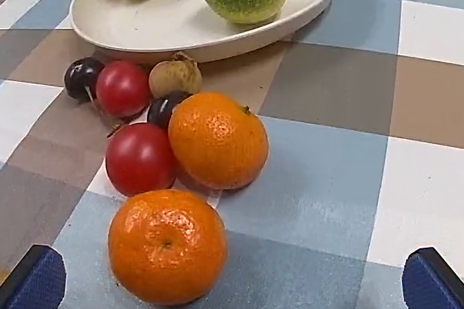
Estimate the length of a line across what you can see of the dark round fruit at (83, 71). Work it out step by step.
True span ≈ 2.5 cm
Opposite edges: (74, 98), (89, 56)
Apparent span = √((89 − 74)² + (98 − 56)²) = 45 px
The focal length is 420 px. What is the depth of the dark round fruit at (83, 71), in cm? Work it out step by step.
Depth = focal length × true span / apparent span = 420 × 2.5 / 45 = 23.3 cm
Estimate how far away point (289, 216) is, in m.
0.165
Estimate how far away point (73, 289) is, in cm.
15.5
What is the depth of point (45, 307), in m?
0.096
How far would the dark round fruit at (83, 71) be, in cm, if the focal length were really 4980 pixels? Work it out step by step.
Depth = focal length × true span / apparent span = 4980 × 2.5 / 45 = 276.7 cm
